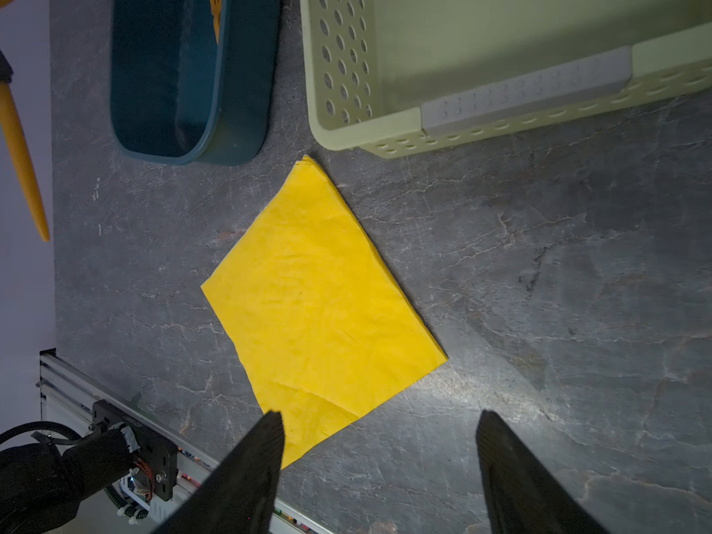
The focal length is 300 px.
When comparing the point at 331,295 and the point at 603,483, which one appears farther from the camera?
the point at 331,295

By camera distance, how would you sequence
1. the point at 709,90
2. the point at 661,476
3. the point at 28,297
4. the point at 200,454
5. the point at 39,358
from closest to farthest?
the point at 709,90, the point at 661,476, the point at 200,454, the point at 28,297, the point at 39,358

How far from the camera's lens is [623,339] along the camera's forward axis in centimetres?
16.8

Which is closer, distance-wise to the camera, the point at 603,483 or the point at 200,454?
the point at 603,483

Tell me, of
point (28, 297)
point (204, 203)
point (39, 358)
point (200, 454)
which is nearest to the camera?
point (204, 203)

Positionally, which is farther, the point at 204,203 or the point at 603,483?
the point at 204,203

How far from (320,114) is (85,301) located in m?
0.559

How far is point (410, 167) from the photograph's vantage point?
0.745 ft

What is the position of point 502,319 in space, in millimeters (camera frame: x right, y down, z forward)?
(102, 34, 202)

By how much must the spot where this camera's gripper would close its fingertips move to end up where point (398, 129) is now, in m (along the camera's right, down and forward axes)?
(0.015, -0.111, 0.047)

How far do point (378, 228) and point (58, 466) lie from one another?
469 mm

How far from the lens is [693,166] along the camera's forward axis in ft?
0.482

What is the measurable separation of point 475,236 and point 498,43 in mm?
120

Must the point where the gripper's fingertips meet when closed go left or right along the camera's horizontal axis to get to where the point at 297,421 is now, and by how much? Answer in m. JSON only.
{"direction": "left", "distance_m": 0.060}

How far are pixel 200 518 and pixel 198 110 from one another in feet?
1.230

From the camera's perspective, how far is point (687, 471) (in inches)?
6.24

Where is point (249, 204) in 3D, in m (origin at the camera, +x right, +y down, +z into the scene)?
(-0.108, -0.061, 0.317)

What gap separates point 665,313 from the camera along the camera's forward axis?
158mm

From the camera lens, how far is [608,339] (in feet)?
0.566

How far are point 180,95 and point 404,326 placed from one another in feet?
1.137

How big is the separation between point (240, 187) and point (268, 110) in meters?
0.080

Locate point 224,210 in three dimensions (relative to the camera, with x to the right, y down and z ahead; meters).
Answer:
(-0.141, -0.059, 0.337)

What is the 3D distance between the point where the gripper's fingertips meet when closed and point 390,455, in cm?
19.0

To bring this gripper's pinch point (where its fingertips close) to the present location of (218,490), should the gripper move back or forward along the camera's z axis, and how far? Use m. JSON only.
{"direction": "back", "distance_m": 0.029}

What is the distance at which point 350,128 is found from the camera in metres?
0.156

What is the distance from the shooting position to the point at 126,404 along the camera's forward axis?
1.565 feet

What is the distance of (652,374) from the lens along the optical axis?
0.535 ft
